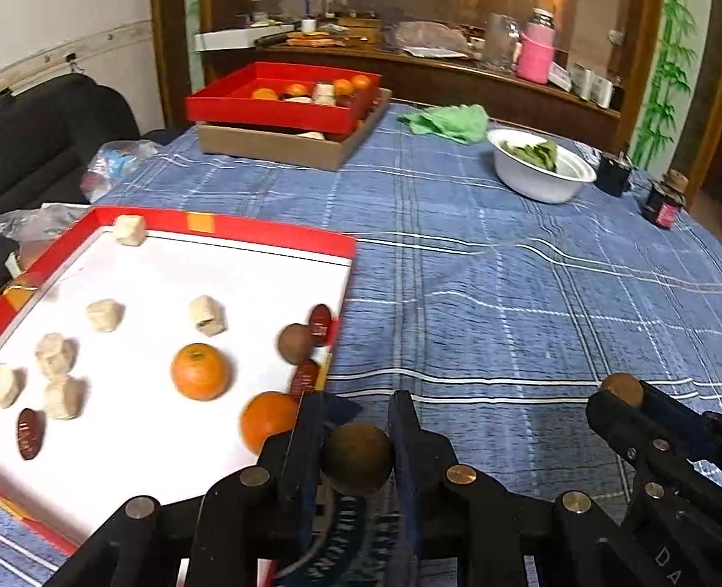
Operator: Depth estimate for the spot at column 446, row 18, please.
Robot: Roughly 83.4 cm from the viewpoint.
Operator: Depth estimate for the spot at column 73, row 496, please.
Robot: Roughly 13.7 cm from the viewpoint.
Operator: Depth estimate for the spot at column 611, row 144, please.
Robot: Roughly 73.6 cm from the viewpoint.
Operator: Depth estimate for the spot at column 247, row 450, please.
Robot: Roughly 18.0 cm from the viewpoint.
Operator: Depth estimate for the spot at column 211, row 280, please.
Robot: Roughly 27.2 cm from the viewpoint.
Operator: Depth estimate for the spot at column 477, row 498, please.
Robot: Roughly 6.7 cm from the viewpoint.
